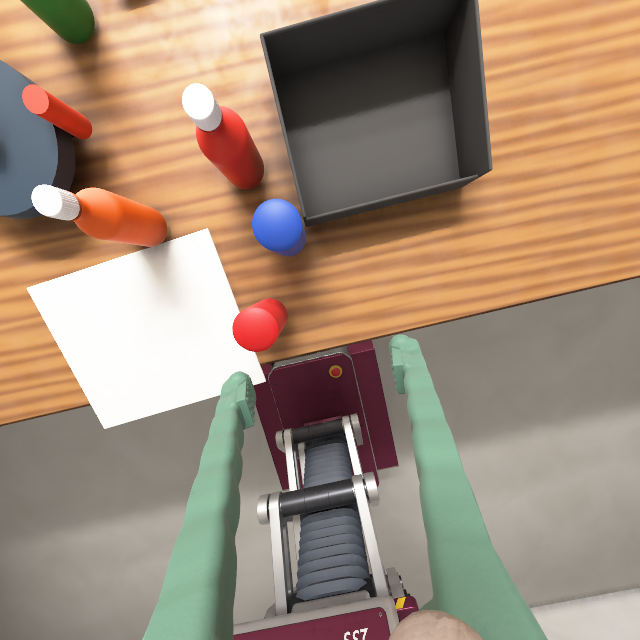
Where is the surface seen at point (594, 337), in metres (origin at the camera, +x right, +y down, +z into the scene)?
(1.316, 0.084, 1.150)

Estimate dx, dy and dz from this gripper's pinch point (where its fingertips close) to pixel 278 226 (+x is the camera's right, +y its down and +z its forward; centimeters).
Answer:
(-4.3, -13.0, 7.5)

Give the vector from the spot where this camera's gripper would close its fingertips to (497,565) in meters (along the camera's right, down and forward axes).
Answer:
(0.031, 0.009, -0.127)

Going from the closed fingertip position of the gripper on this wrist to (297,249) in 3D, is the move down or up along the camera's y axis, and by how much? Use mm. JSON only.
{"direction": "up", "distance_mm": 123}

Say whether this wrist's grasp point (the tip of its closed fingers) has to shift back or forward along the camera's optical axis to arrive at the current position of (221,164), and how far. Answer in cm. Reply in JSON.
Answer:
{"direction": "forward", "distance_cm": 7.7}

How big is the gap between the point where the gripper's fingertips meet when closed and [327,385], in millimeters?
756

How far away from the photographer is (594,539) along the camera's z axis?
4.585 ft

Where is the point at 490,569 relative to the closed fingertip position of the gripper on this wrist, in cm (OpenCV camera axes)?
(3.0, 1.0, -12.7)

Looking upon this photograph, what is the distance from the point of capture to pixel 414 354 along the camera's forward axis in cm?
14.0

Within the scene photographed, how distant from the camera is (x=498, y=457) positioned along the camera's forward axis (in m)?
1.278

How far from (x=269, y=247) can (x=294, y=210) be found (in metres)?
0.045

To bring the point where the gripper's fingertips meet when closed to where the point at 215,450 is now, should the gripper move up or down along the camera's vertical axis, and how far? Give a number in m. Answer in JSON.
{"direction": "down", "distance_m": 0.017}

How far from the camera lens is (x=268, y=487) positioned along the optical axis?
1.299 m

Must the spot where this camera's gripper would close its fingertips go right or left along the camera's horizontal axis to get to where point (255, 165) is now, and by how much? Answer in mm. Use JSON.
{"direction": "left", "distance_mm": 77}

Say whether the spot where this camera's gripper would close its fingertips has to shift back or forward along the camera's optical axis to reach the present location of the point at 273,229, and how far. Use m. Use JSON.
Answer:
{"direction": "forward", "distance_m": 0.075}

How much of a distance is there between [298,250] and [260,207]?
8.3 centimetres

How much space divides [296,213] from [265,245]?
1.80 inches

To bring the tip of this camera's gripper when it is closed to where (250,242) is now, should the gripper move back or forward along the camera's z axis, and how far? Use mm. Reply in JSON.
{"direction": "forward", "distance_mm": 168}

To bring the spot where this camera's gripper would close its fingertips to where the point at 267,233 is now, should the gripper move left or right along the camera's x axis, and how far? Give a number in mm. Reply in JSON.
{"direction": "left", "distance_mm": 55}

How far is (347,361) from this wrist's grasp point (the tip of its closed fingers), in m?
0.725
